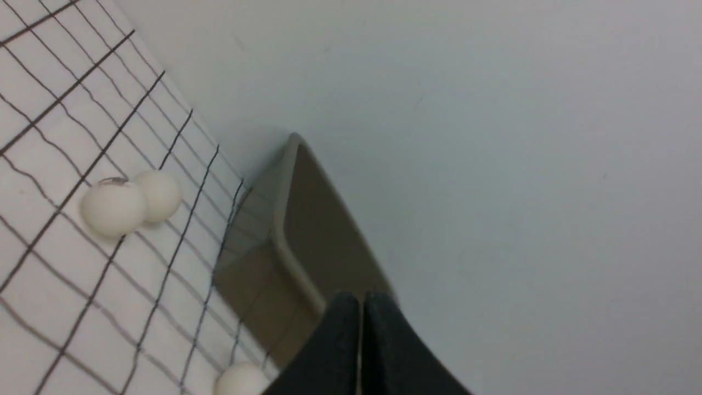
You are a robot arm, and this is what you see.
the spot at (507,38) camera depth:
54 centimetres
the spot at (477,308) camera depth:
73 centimetres
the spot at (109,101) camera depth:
41 centimetres
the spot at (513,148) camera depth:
60 centimetres
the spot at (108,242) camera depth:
35 centimetres
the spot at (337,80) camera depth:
57 centimetres
